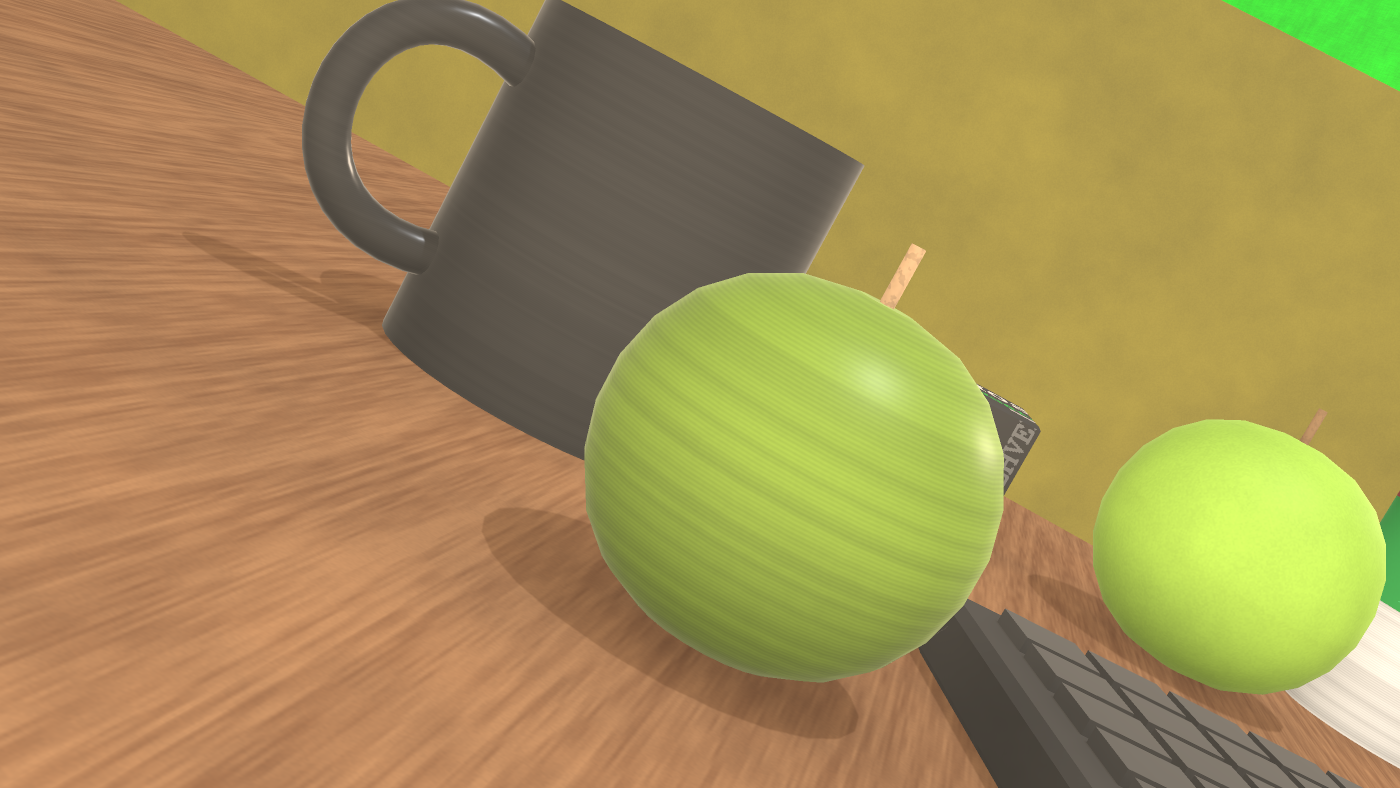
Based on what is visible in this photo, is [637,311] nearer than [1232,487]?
Yes

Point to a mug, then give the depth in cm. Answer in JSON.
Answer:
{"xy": [566, 203], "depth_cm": 33.7}

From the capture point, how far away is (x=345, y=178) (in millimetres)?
344

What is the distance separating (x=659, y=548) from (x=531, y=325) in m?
0.106

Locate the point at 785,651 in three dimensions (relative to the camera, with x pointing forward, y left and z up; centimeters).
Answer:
(24.6, -1.2, -3.7)

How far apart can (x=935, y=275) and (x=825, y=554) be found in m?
0.676

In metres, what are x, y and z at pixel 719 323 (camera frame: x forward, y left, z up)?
(0.248, -0.003, 0.010)

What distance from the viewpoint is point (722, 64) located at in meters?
0.910

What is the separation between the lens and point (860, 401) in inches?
9.37

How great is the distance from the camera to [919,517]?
24.0cm

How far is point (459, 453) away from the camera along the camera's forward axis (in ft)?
0.994

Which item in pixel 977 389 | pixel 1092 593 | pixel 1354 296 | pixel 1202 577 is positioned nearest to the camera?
pixel 977 389

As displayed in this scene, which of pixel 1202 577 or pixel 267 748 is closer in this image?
pixel 267 748

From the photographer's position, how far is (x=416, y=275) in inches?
14.17

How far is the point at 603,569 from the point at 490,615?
0.163ft

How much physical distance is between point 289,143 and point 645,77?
25.5cm

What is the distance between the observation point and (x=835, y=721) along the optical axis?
0.267m

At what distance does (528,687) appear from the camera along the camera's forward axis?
21.5 cm
